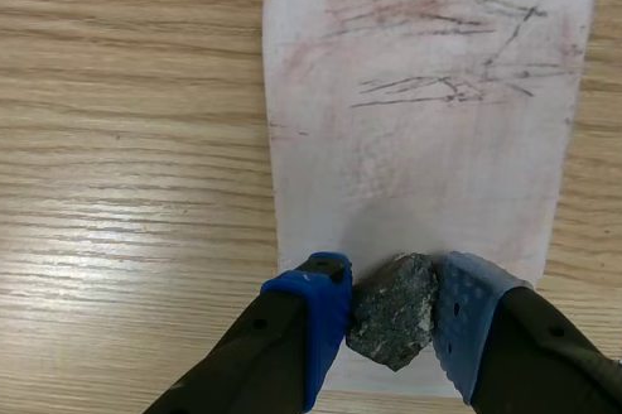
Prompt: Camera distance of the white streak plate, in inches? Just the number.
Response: 4.1

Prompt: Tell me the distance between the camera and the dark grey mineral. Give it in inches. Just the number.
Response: 5.0

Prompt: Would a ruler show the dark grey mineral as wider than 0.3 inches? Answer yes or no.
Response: yes

